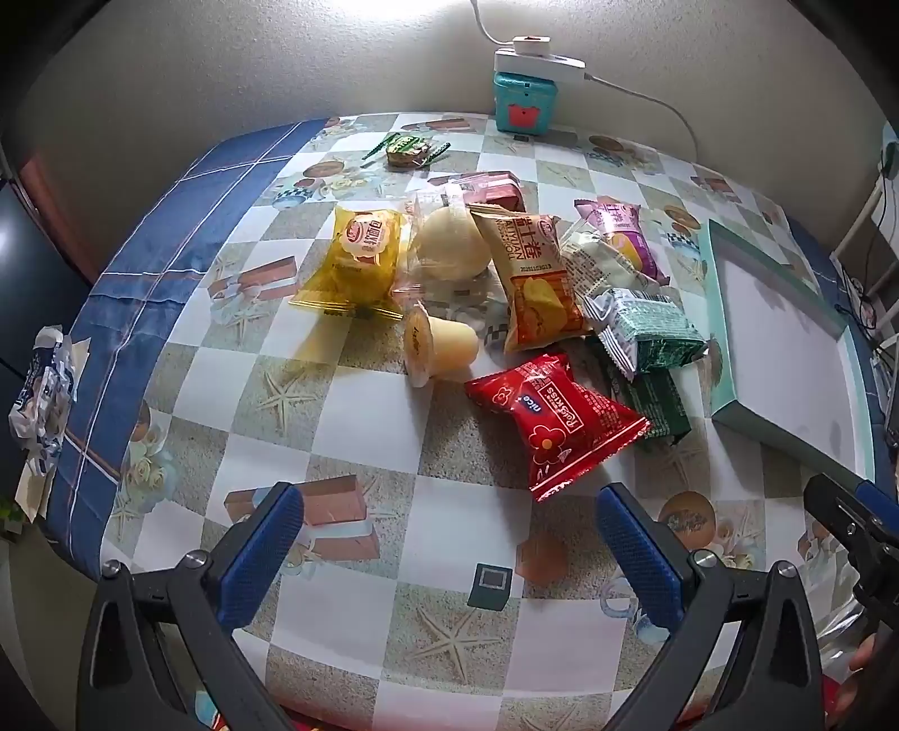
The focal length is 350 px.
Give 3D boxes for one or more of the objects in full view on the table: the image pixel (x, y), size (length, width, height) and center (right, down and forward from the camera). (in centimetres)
red snack package: [567, 428]; [7.5, 7.2, 4.2]; [5.7, 2.5, 18.2] cm
yellow snack package: [524, 248]; [9.8, 5.4, 5.4]; [4.9, -6.3, 22.2] cm
yellow snack package: [357, 272]; [8.7, 6.9, 4.5]; [-6.6, -7.7, 23.6] cm

